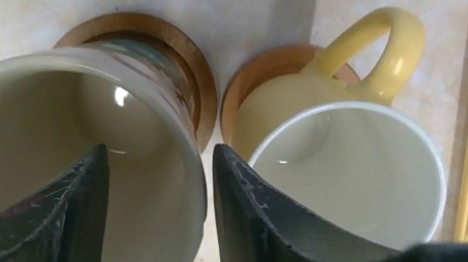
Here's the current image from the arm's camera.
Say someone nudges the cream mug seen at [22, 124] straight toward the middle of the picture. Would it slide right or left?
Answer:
right
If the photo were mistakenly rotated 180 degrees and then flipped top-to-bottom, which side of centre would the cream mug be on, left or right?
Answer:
right
